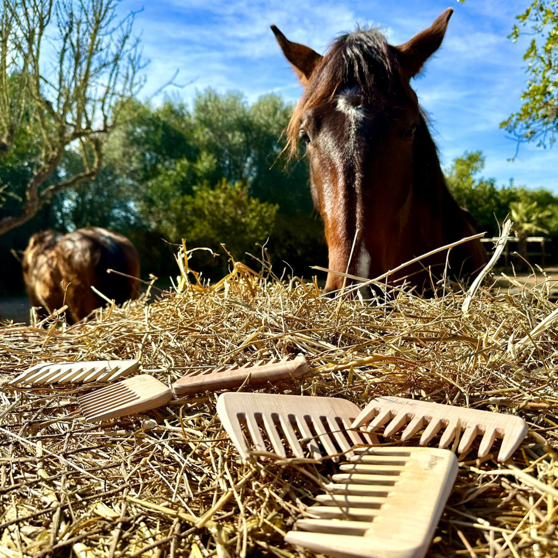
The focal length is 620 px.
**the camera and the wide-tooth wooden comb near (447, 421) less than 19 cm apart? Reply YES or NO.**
NO

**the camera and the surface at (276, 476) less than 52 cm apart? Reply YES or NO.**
YES

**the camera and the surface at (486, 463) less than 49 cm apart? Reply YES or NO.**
YES

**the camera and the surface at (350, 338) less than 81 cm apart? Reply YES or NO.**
YES

